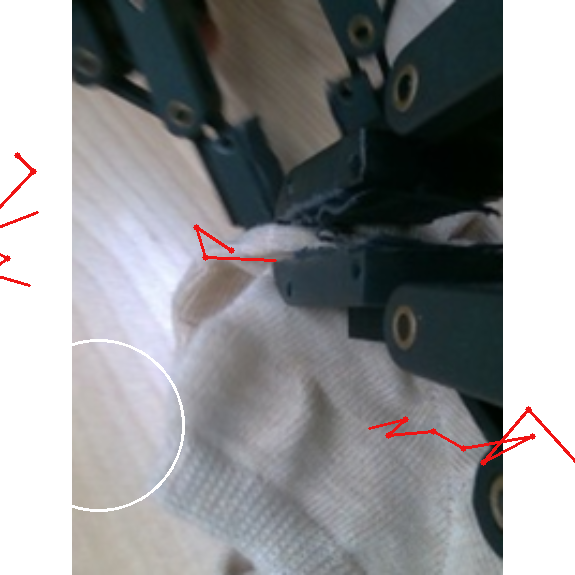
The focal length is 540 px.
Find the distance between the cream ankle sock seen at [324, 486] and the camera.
3.7 in
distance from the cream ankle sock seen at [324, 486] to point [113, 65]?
3.8 in
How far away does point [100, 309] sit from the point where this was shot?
6.4 in
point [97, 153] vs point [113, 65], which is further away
Point [97, 153]
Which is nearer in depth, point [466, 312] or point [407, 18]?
Point [466, 312]
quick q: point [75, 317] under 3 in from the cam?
No
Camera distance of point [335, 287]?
3.3 in
